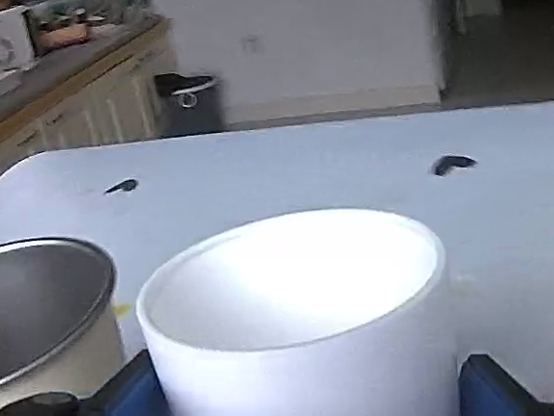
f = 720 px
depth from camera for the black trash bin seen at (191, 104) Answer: about 2736mm
